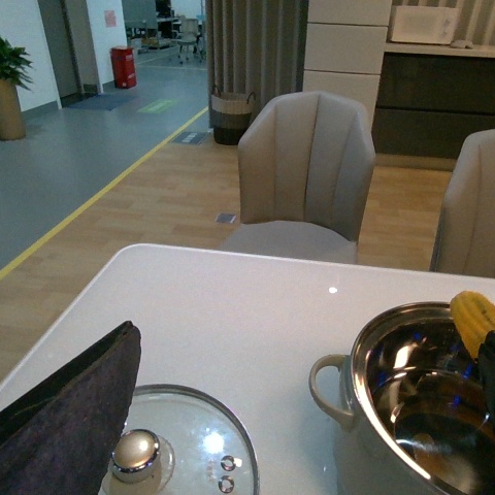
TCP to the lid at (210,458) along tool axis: 19.5 centimeters
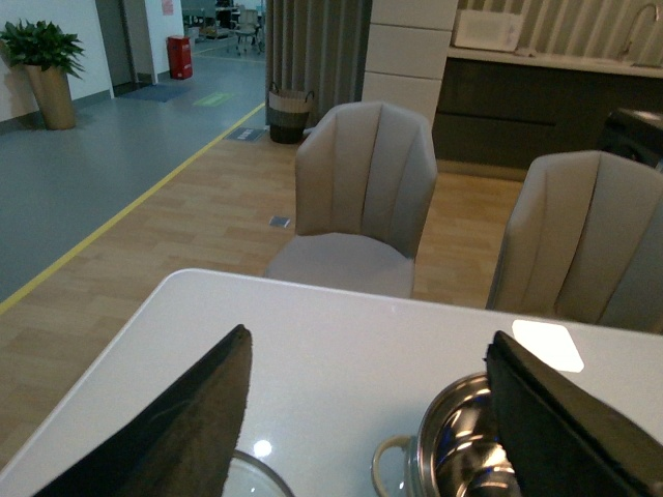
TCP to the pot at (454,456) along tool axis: 18.0 centimeters
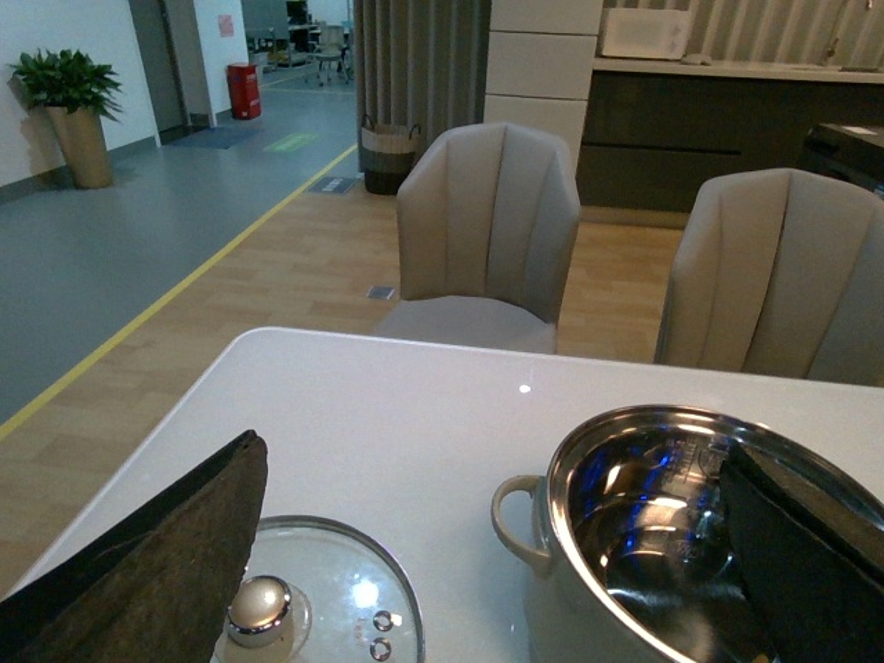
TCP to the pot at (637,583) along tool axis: 19.8 centimeters
